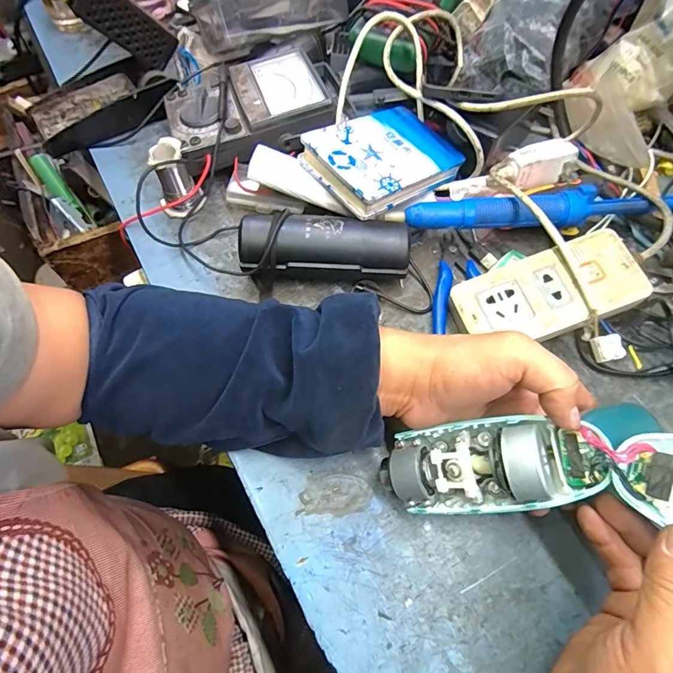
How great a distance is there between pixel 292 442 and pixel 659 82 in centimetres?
50.3

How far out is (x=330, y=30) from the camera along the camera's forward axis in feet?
1.74

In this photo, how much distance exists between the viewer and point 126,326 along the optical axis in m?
0.28

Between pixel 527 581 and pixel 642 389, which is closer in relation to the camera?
pixel 527 581

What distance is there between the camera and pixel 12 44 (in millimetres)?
694

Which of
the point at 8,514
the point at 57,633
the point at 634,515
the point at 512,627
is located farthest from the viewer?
the point at 512,627

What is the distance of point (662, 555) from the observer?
20.6cm

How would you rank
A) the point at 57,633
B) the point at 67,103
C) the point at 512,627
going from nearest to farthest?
the point at 57,633 < the point at 512,627 < the point at 67,103

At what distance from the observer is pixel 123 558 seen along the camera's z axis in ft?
0.91

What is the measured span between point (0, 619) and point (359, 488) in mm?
215

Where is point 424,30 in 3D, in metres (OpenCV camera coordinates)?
(0.102, -0.355, 0.478)

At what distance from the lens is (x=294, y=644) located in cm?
53.0

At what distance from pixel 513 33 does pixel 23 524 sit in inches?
24.81

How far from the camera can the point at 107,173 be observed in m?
0.46

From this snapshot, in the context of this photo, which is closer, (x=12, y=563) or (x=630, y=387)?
(x=12, y=563)

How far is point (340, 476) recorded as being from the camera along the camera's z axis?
32.0 cm

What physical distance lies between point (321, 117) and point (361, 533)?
38.3 centimetres

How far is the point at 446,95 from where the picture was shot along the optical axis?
1.288ft

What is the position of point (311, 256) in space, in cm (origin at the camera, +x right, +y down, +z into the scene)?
(-2.2, -7.0, 36.1)

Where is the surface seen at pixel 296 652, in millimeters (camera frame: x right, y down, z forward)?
(-52, 410, 535)

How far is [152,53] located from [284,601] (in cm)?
65.9

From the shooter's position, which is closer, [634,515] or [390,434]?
[634,515]

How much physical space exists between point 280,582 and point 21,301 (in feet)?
1.48
